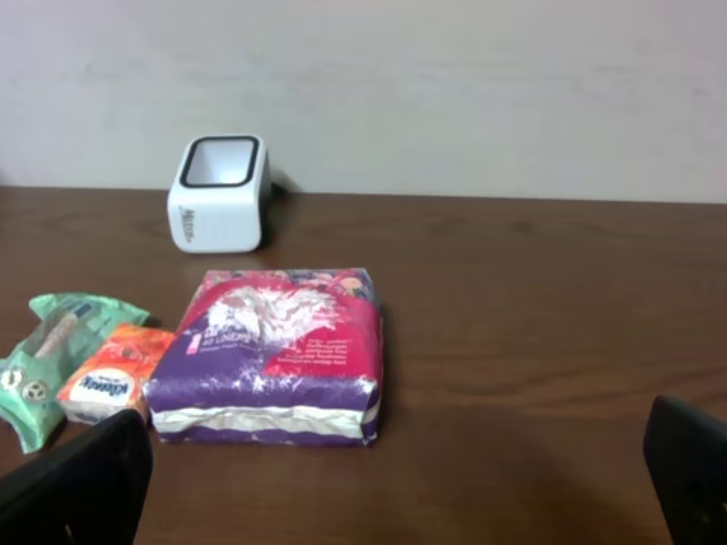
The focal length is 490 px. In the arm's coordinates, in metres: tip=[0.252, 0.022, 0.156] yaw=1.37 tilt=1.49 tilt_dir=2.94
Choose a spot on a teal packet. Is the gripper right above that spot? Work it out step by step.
Teal packet: pixel (9, 385)
Spot straight below the gripper: below the picture
Gap right in the picture ≈ -0.227 m
Gap up in the picture ≈ 0.150 m
Picture right, in the arm's axes = (cos(yaw), sin(yaw)) = (cos(1.37), sin(1.37)) = (0.199, 0.980)
Picture up, in the arm's axes = (-sin(yaw), cos(yaw)) = (-0.980, 0.199)
Move = gap right · picture right + gap up · picture up = -0.227 · (0.199, 0.980) + 0.150 · (-0.980, 0.199) = (-0.192, -0.193) m
Target = tip + move = (0.252, 0.022) + (-0.192, -0.193) = (0.060, -0.171) m
Distance to move = √((-0.192)² + (-0.193)²) = 0.272 m
Lined up (within 0.02 m)? 0.272 ≥ 0.02, so no
